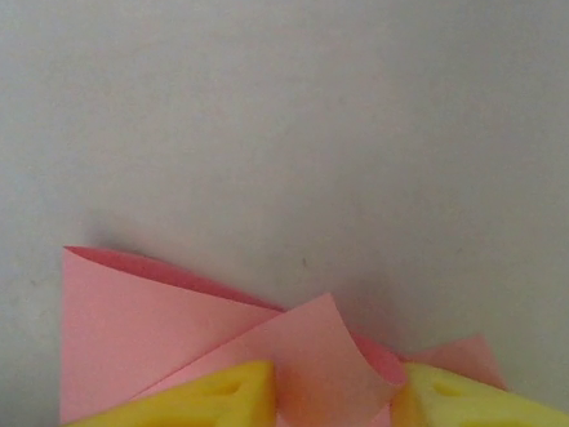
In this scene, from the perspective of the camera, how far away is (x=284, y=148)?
8.3cm

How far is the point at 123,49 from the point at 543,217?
0.240ft

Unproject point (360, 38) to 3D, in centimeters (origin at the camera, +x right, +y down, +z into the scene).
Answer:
(1.1, -2.6, 7.3)

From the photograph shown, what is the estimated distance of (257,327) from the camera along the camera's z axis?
0.302 feet

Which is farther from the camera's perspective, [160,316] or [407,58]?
[160,316]

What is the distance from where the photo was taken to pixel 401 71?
0.237 ft

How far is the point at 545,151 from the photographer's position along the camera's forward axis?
69 millimetres

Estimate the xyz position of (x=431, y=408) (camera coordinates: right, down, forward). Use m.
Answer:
(0.021, 0.028, 0.071)

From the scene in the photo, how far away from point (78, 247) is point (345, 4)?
0.069 meters

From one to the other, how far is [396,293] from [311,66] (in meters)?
0.040

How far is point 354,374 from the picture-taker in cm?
8.3

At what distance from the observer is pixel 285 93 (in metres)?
0.080

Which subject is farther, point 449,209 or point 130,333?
point 130,333

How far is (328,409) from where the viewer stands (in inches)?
3.38

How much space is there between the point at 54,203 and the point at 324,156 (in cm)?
5.8

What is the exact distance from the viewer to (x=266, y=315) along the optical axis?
0.303 ft

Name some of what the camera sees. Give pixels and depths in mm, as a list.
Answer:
- table [439,89]: 71 mm
